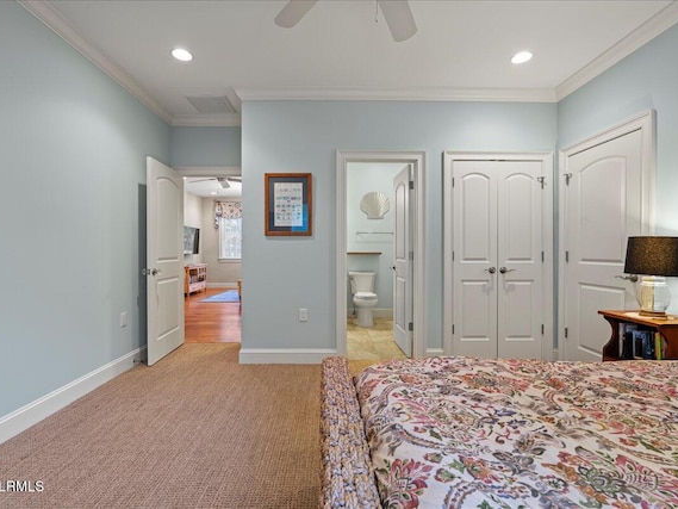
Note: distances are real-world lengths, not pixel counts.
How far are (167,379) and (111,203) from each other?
158 cm

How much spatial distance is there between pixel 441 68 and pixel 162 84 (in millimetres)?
2534

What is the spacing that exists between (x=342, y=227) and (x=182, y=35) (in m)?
1.96

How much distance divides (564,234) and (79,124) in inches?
165

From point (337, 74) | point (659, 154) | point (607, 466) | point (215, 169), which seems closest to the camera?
point (607, 466)

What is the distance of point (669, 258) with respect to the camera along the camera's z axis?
1.95 metres

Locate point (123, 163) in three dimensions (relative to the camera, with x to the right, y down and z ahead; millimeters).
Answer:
(-1964, -823, 2918)

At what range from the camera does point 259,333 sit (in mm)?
3162

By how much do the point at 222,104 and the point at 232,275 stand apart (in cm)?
632

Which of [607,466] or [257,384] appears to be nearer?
[607,466]

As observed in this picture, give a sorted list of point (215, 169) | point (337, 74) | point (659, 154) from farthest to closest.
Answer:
point (215, 169)
point (337, 74)
point (659, 154)

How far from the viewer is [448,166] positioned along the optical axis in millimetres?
3216

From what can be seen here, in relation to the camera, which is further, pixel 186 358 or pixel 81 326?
pixel 186 358

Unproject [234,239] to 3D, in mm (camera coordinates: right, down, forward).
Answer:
(-3011, -443, 9267)

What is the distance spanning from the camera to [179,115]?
3698 millimetres

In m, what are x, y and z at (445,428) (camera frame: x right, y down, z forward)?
(0.26, 0.43, 0.82)

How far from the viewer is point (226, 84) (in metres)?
3.02

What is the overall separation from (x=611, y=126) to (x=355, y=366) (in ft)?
9.52

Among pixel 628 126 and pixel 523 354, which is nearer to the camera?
pixel 628 126

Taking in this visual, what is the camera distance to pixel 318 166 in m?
3.19

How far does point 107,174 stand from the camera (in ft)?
8.91

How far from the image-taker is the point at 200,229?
8.96 metres

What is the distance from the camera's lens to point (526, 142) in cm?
326
